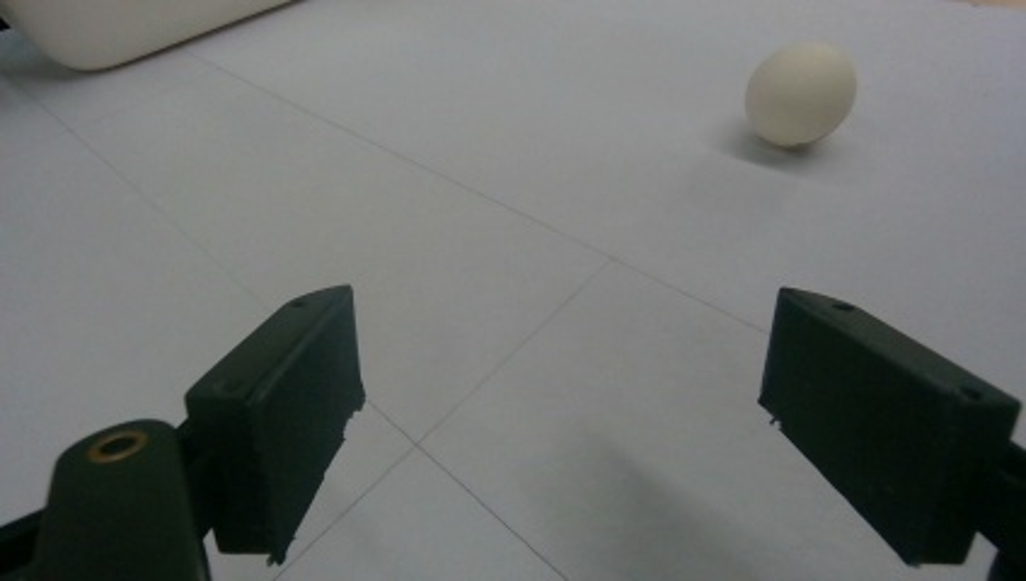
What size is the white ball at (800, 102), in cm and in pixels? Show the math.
Physical size ≈ 3.7 cm
Edges: (800, 44), (800, 144)
Apparent size = 144 - 44 = 100 px
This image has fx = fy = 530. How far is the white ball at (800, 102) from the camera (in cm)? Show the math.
Depth = focal length × physical size / apparent size = 530 × 3.7 / 100 = 19.6 cm
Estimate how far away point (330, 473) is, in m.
0.14
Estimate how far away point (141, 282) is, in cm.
19.9
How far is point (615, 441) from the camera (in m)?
0.14
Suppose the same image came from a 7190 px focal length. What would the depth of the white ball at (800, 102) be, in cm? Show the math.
Depth = focal length × physical size / apparent size = 7190 × 3.7 / 100 = 266.0 cm
